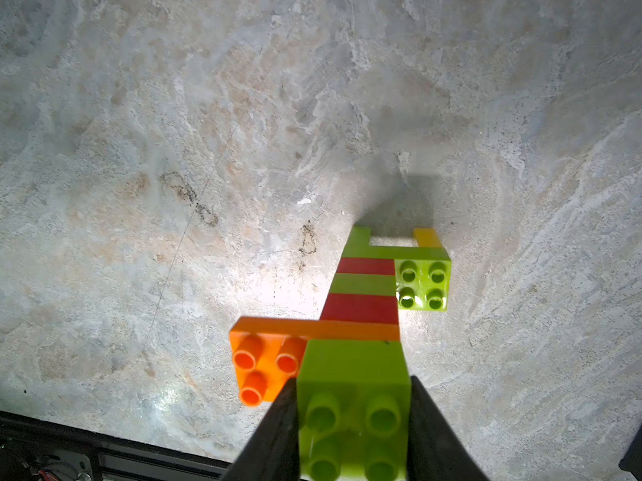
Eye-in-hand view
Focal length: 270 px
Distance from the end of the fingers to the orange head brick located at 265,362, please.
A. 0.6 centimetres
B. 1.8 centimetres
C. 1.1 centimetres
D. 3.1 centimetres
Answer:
D
